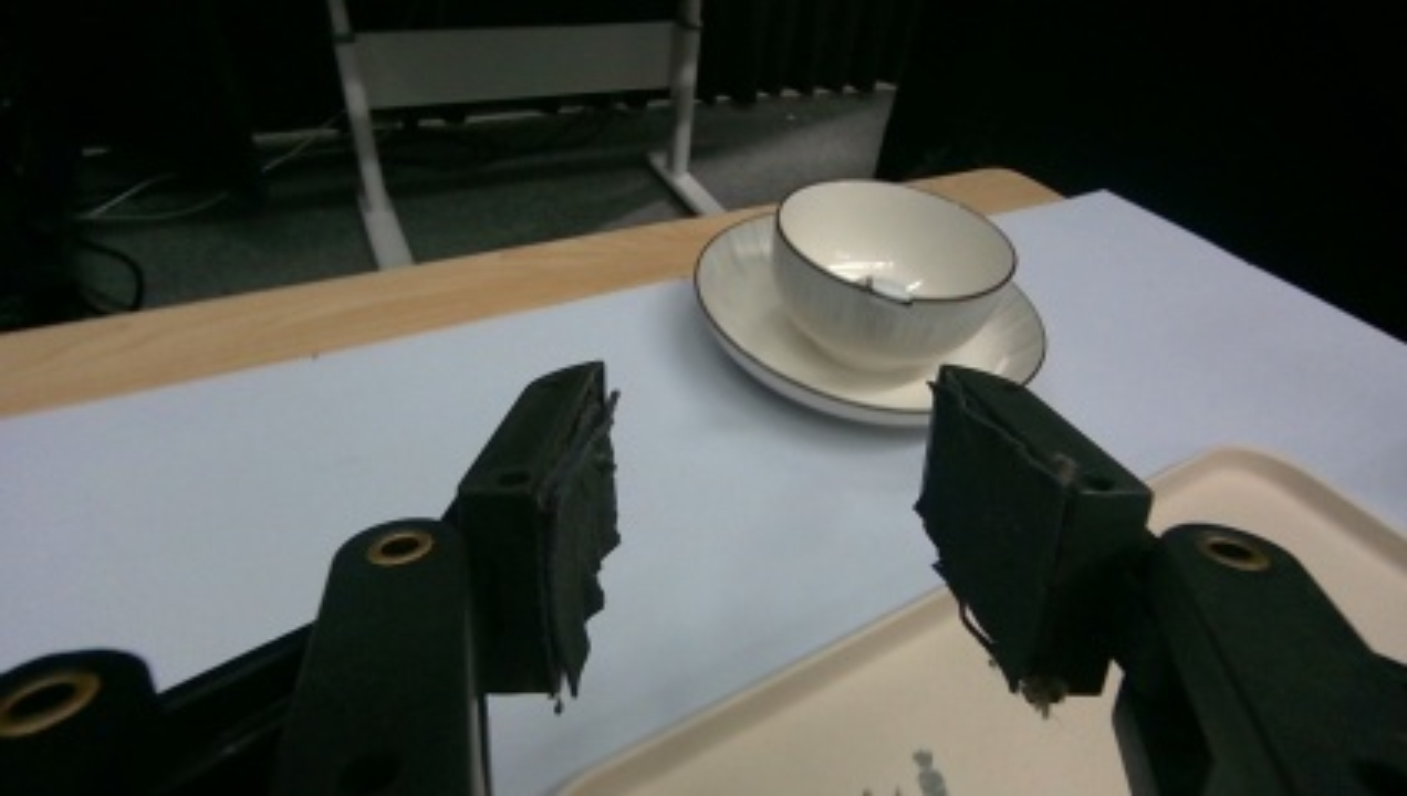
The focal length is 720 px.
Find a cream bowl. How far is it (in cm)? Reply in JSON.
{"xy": [890, 260], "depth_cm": 38.8}
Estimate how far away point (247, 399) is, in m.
0.31
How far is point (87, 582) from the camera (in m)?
0.24
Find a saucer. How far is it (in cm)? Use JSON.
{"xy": [748, 306], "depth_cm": 38.9}
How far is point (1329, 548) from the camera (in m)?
0.32
